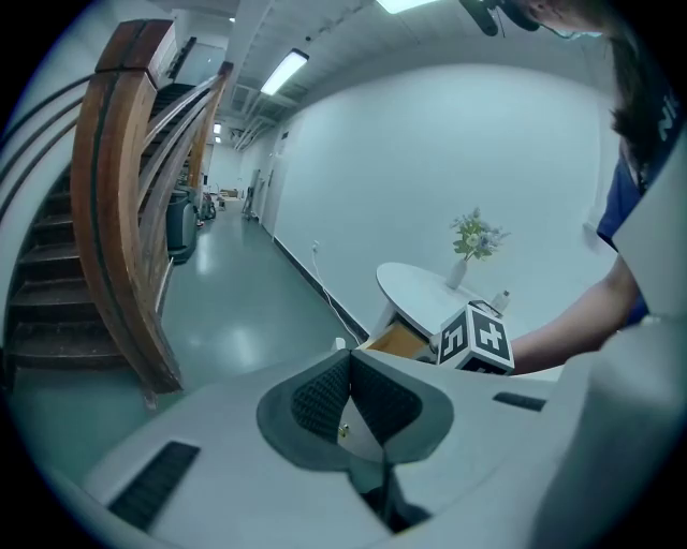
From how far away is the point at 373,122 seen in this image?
1.011 meters

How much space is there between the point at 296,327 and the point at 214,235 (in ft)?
6.573

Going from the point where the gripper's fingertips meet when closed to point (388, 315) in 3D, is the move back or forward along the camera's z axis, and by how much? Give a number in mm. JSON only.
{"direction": "forward", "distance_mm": 415}

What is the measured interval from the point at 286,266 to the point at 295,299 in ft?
2.074

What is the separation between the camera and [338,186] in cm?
132.1

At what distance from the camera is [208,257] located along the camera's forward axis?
4.768 ft

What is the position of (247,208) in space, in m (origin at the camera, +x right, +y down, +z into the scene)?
(-2.109, -1.366, 3.034)

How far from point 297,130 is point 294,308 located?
99.88 inches

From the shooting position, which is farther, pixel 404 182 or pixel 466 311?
pixel 404 182

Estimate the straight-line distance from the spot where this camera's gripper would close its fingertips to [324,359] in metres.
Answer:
0.030

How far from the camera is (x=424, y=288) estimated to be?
496 millimetres

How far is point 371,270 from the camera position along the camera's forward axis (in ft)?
3.634

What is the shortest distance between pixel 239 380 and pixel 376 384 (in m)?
0.070

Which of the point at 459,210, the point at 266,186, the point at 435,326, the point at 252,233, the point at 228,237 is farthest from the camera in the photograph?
the point at 266,186

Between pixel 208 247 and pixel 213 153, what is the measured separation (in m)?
3.589

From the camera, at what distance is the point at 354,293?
1.236 meters

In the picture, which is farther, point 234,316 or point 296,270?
point 296,270

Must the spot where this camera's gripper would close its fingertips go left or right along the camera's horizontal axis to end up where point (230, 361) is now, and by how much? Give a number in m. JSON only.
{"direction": "left", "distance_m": 0.642}

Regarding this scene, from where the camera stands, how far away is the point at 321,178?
58.92 inches

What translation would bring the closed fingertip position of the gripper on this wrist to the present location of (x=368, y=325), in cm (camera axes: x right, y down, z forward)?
(15.8, 33.7, 103.2)

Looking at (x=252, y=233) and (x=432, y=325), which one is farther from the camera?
(x=252, y=233)

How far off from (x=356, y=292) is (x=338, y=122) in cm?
167.7

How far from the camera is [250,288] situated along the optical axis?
1305mm

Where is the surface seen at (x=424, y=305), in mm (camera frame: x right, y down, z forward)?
(203, 86, 391)

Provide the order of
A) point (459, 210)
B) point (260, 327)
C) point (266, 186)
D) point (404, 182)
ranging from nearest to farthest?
point (459, 210), point (404, 182), point (260, 327), point (266, 186)

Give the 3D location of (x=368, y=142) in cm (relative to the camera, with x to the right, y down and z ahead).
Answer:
(17.8, -101.9, 106.0)

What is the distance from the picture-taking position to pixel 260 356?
0.818 m
